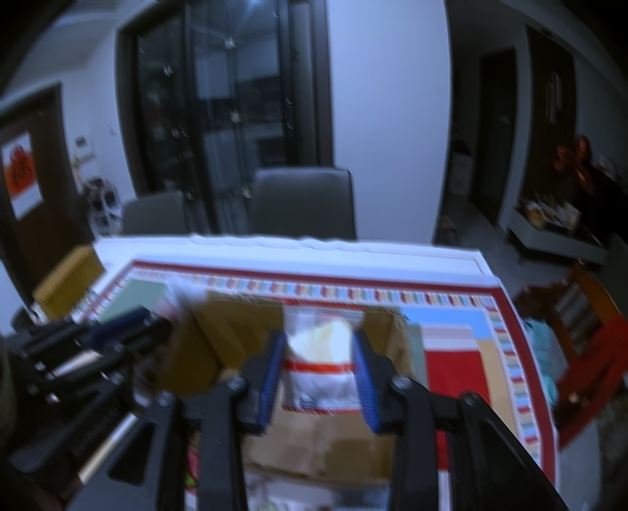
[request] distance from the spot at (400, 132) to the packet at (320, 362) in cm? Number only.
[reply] 121.9
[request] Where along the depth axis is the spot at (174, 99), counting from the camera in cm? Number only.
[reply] 112.9
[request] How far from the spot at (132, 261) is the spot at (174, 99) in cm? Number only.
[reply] 133.2
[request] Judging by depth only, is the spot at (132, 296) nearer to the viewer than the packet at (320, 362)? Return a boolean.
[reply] false
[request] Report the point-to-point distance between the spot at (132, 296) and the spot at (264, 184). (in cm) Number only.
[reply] 59.0
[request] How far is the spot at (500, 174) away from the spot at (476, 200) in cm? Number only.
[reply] 70.0
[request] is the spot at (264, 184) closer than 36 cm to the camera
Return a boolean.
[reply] false
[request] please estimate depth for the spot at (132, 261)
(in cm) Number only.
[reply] 58.2
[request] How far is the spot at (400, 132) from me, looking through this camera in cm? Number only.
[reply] 100.4
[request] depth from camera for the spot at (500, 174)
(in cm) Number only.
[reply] 195.1
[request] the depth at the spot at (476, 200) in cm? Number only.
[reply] 263.4
